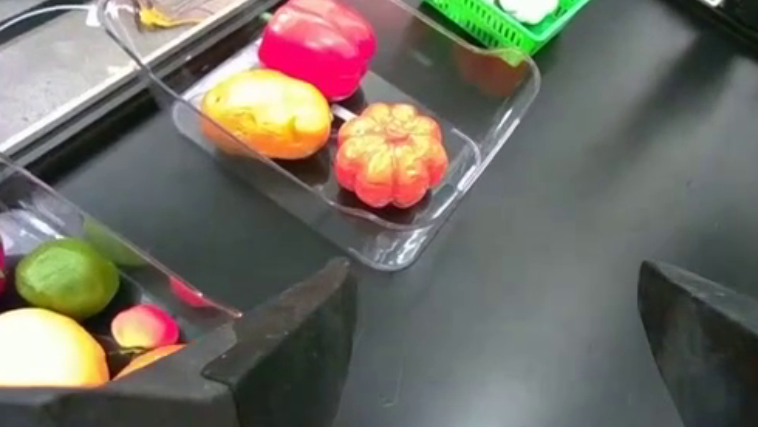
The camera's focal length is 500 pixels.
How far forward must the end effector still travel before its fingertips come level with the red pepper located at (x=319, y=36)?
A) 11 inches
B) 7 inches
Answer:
A
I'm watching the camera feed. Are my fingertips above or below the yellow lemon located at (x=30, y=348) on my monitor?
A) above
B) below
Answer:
A
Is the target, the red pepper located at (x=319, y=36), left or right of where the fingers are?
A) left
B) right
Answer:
A
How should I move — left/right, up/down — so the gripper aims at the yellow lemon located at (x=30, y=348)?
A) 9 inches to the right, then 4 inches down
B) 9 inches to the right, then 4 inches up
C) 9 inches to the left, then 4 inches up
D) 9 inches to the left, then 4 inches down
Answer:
D
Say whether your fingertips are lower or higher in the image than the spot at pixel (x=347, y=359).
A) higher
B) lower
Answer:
A
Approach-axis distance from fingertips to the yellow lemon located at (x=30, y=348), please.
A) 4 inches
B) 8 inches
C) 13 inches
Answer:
A
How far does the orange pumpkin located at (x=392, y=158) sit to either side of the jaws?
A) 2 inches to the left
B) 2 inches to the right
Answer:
A
